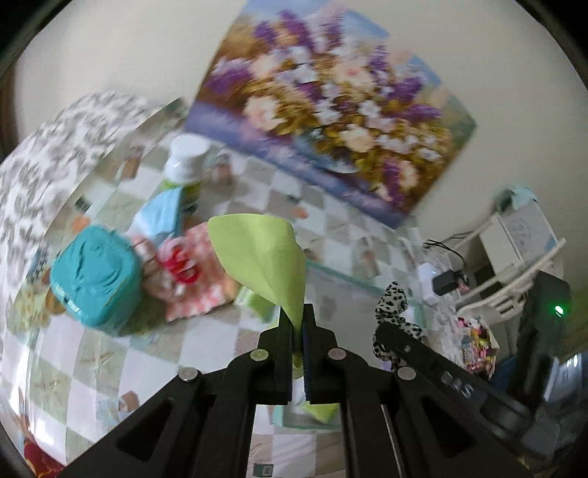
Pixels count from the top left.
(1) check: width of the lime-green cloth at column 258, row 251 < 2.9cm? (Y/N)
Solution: N
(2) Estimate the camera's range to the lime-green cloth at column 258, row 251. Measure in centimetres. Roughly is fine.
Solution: 11cm
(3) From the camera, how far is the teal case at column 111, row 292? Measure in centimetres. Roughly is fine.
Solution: 14cm
